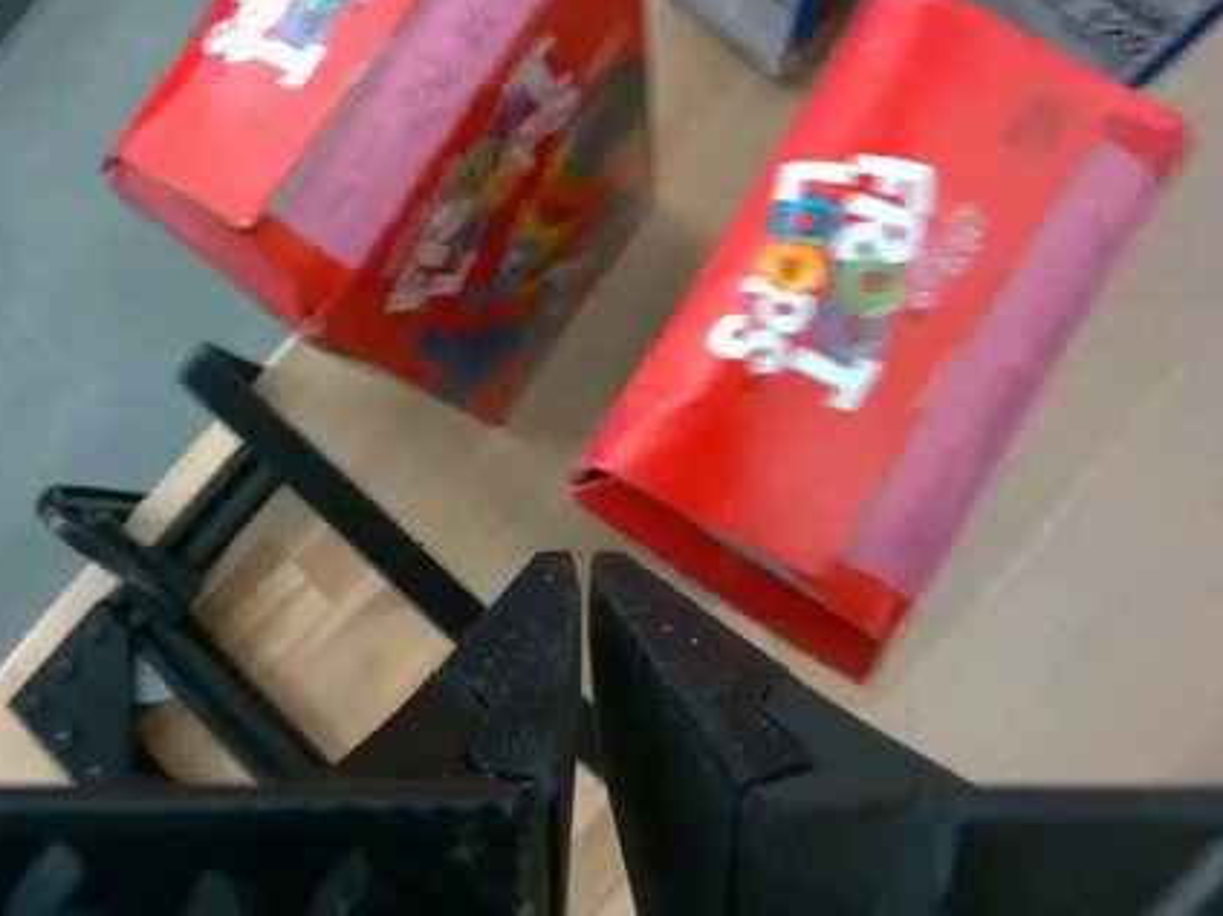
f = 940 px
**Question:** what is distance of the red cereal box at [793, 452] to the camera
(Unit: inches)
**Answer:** ~4.0 inches

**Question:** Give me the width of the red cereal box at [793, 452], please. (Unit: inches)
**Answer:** ~1.5 inches

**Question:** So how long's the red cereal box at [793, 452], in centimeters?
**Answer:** ~7.1 centimeters

